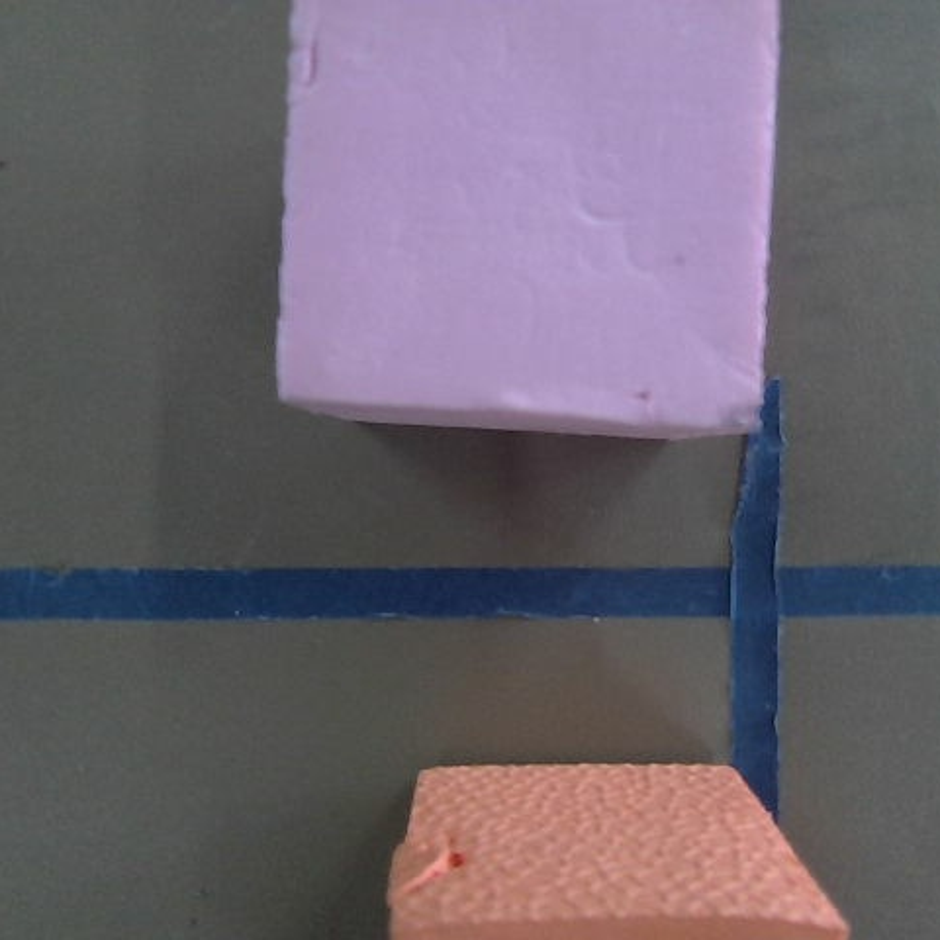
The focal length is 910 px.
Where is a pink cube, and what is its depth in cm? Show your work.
Location: (531, 181)
Edges: (286, 202), (769, 221)
Size in pixels = √((769 − 286)² + (221 − 202)²) = 483 px
Actual size ≈ 6.1 cm
Distance = focal length × actual size ÷ size in pixels = 910 × 6.1 ÷ 483 = 11.5 cm
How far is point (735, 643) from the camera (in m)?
0.177
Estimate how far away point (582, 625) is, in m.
0.176
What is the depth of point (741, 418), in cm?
11.7
